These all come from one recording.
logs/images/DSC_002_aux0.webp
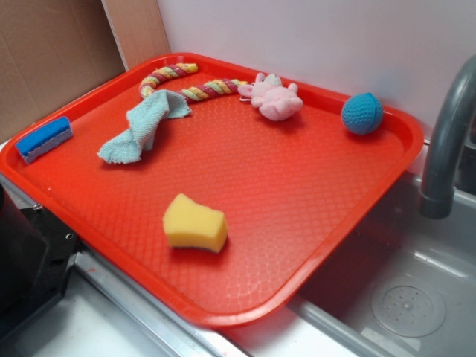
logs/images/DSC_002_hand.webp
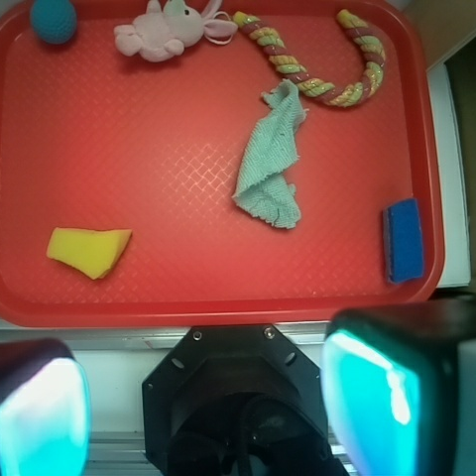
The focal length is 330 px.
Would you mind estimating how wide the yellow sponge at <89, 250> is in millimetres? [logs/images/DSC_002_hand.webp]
About 37 mm.
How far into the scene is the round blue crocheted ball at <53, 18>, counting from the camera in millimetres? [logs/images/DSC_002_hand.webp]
258 mm, roughly.
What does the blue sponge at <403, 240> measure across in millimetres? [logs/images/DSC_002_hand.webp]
Looks like 32 mm.
